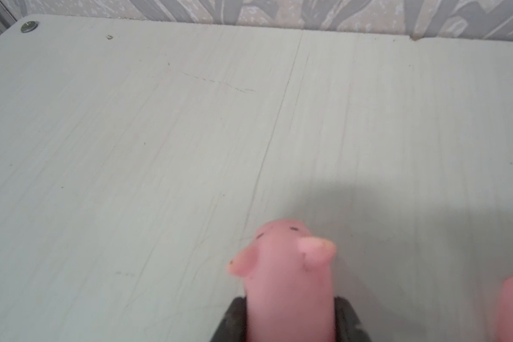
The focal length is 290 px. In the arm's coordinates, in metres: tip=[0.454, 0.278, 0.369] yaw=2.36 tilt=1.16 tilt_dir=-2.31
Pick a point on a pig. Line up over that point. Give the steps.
Pig: pixel (286, 323)
Going straight down, the gripper lands at: (282, 311)
Gap right in the picture ≈ 0.004 m
Gap up in the picture ≈ -0.006 m
Picture right, in the arm's axes = (cos(yaw), sin(yaw)) = (cos(2.36), sin(2.36)) = (-0.710, 0.704)
Picture up, in the arm's axes = (-sin(yaw), cos(yaw)) = (-0.704, -0.710)
Move = gap right × picture right + gap up × picture up = 0.004 × (-0.710, 0.704) + (-0.006) × (-0.704, -0.710) = (0.001, 0.007) m
Goal = tip + move = (0.454, 0.278) + (0.001, 0.007) = (0.455, 0.285) m
Length of the move = √(0.001² + 0.007²) = 0.007 m
Lined up already (within 0.02 m)? 0.007 < 0.02, so yes
